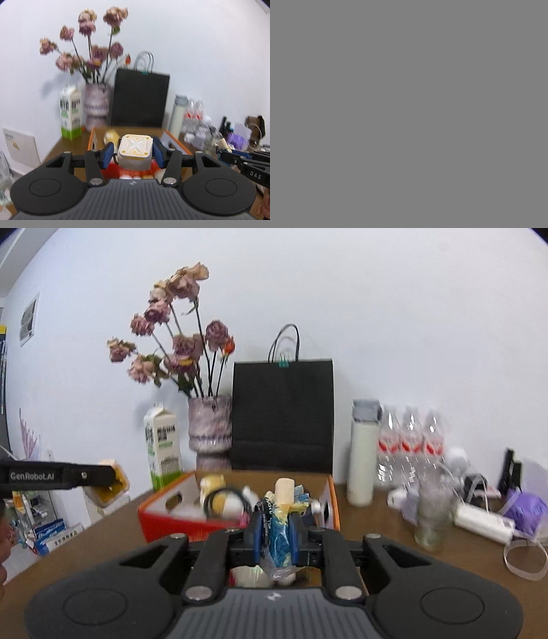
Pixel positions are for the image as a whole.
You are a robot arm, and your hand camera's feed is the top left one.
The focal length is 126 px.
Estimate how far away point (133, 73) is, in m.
0.56
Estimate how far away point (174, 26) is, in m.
0.59
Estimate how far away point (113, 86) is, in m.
0.66
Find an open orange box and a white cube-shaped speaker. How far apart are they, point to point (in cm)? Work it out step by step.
Open orange box: pixel (177, 142), depth ≈ 47.0 cm
White cube-shaped speaker: pixel (135, 153), depth ≈ 13.4 cm
Difference across the image ≈ 18.6 cm
Depth difference = 47.0 - 13.4 = 33.6 cm
Distance = sqrt(difference across the image^2 + depth difference^2) = sqrt(18.6^2 + 33.6^2) = 38.4 cm
